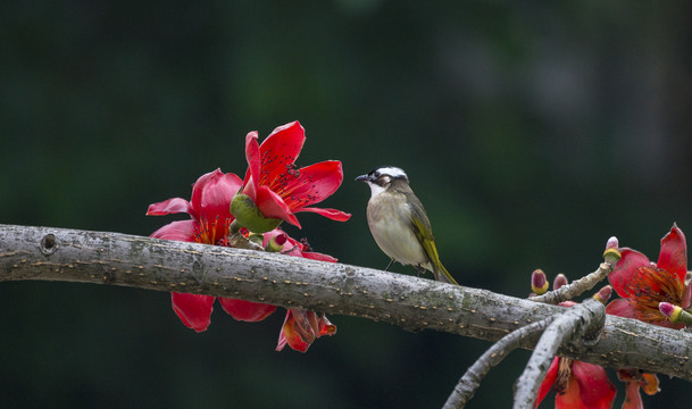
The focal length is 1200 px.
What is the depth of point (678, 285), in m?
1.415
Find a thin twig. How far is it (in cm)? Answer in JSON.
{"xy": [575, 286], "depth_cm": 137.0}
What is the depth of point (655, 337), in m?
1.312
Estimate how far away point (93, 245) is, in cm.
126.5
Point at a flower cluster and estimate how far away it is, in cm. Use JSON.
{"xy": [251, 213], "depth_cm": 132.6}
